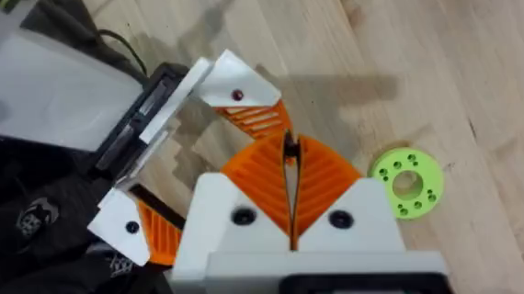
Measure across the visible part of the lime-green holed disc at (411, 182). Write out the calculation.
Real size ≈ 8.8 cm
Edge pixels: (390, 150), (429, 209)
Size in the image = √((429 - 390)² + (209 - 150)²) = 71 px
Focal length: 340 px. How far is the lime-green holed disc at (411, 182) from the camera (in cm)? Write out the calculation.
Depth = focal length · real size / size in the image = 340 · 8.8 / 71 = 42.1 cm
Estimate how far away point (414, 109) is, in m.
0.417
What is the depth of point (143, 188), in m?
0.271
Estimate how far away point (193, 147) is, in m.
0.429
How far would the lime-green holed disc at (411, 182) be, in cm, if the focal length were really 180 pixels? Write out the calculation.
Depth = focal length · real size / size in the image = 180 · 8.8 / 71 = 22.3 cm
